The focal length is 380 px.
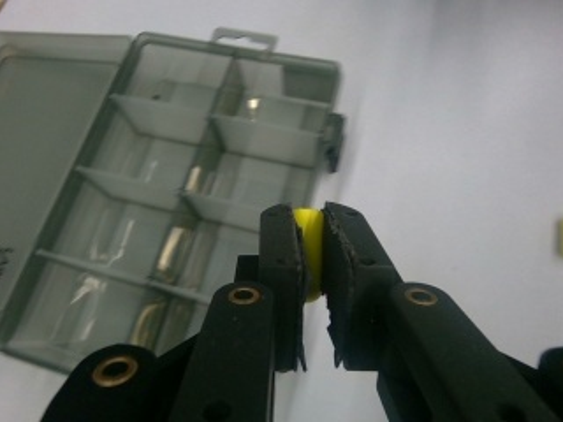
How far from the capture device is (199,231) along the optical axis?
0.232 metres

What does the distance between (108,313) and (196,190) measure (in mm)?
88

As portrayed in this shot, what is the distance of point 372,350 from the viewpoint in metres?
0.077

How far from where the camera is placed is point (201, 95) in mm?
265

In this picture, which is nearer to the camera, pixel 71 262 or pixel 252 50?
pixel 71 262

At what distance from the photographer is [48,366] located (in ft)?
0.573

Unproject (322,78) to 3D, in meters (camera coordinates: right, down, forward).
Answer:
(0.024, -0.079, 0.228)

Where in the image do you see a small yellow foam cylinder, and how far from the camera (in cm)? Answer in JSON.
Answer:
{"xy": [307, 231], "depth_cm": 9.7}

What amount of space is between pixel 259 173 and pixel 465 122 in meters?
0.139

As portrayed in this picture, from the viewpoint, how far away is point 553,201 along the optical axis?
0.233 metres

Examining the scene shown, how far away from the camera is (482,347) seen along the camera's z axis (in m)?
0.057

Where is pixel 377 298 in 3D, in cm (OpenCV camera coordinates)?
(1.9, 1.7, 7.4)

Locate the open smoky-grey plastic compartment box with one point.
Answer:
(166,176)

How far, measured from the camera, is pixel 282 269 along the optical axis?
0.244 ft

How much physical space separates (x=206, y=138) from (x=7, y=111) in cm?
16.5

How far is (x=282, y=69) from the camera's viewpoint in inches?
9.15

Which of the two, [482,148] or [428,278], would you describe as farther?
[482,148]

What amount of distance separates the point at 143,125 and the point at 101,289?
0.105 meters

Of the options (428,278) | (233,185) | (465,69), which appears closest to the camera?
(428,278)
